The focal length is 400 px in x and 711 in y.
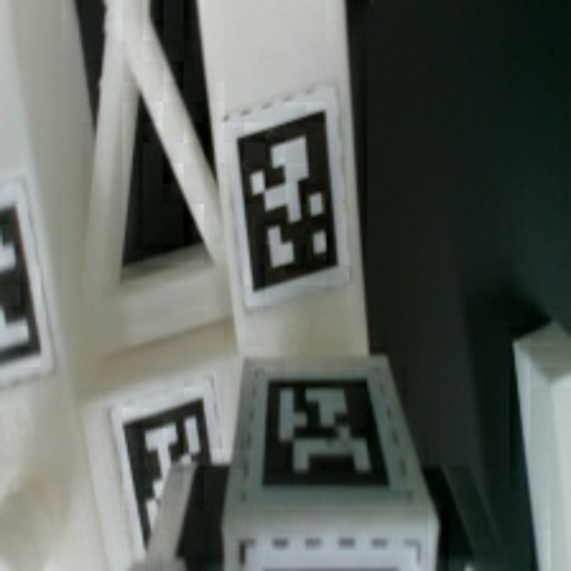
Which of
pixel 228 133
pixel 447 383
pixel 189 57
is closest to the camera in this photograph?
pixel 228 133

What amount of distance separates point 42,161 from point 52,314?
0.021 meters

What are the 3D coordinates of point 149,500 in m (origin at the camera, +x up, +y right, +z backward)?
(-0.032, -0.036, -0.104)

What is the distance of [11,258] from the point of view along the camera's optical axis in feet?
0.313

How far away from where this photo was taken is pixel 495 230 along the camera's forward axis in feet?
0.631

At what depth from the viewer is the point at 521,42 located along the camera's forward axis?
0.594 ft

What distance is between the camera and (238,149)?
9.2 centimetres

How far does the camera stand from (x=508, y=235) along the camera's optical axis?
0.632 ft

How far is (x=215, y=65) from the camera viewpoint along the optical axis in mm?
89

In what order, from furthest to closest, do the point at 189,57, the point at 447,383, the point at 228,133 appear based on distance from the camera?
the point at 447,383 → the point at 189,57 → the point at 228,133

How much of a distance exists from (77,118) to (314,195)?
0.228 ft

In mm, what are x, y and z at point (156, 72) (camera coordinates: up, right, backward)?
(29, -33, -99)

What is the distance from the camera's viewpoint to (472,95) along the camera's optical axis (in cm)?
18.4

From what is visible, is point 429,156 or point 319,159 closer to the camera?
point 319,159

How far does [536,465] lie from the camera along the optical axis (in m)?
0.192

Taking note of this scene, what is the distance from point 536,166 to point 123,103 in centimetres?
17.9

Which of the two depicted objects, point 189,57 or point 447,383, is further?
point 447,383

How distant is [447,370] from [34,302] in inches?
6.95

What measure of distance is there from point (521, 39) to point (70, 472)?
198mm

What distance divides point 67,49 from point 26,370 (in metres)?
0.050

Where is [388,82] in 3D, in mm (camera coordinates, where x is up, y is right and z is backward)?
(51, 45, -184)

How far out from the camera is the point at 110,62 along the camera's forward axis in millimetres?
99

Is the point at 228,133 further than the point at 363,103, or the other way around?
the point at 363,103
